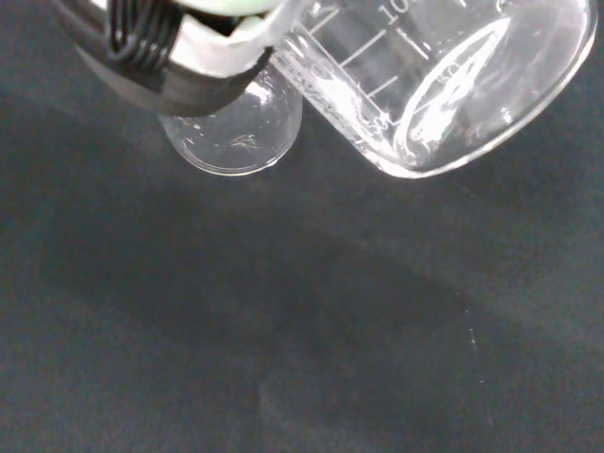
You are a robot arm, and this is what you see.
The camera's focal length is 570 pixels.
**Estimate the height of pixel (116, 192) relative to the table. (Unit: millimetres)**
0 mm

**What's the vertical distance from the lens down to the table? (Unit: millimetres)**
237 mm

